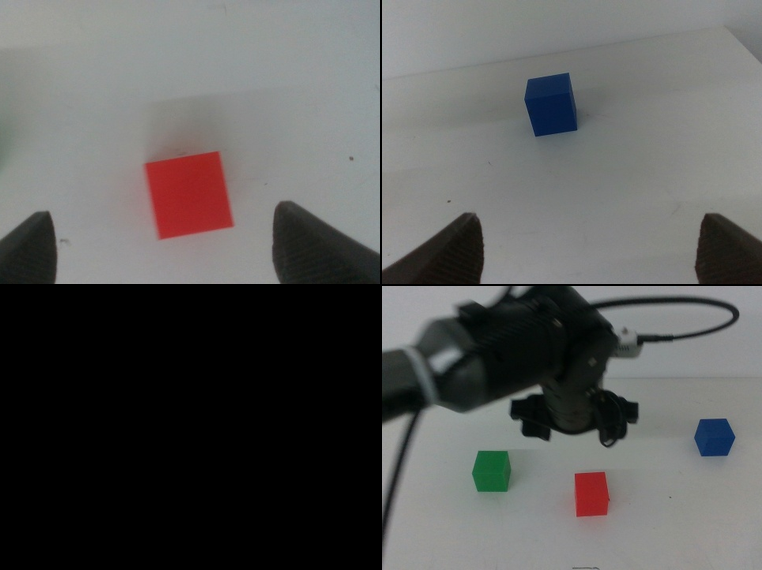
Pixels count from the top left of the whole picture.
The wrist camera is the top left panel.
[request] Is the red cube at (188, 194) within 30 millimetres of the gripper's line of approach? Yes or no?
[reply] no
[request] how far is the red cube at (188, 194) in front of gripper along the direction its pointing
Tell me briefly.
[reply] Approximately 97 millimetres.
